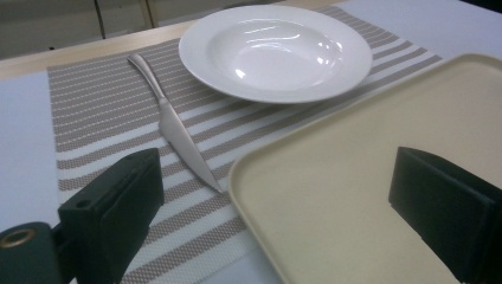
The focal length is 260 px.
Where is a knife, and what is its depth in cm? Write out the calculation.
Position in the image: (173, 124)
Edge pixels: (161, 132), (180, 120)
Size in pixels = √((180 − 161)² + (132 − 120)²) = 22 px
Real size ≈ 2.1 cm
Distance = focal length × real size / size in pixels = 260 × 2.1 / 22 = 24.8 cm
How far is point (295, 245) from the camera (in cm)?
17.0
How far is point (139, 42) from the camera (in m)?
0.356
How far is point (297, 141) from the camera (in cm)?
22.7
